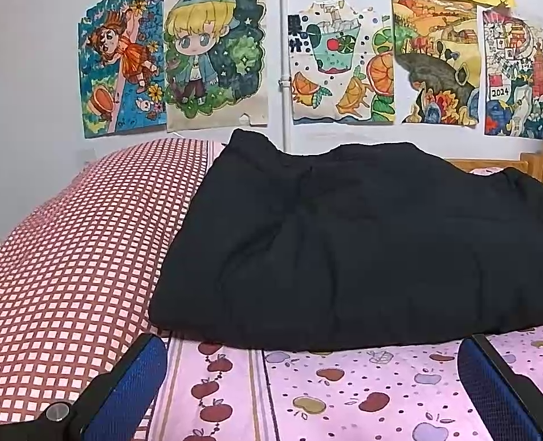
the surface at (134, 270) depth value: 25.9 cm
the surface at (318, 276) depth value: 24.5 cm
the surface at (249, 311) depth value: 23.3 cm
the surface at (394, 26) depth value: 73.6 cm
the surface at (460, 229) depth value: 27.1 cm
the surface at (269, 333) depth value: 23.6 cm
spatial distance the surface at (134, 270) to the surface at (269, 333): 11.4 cm
estimated depth of the surface at (129, 428): 8.0 cm
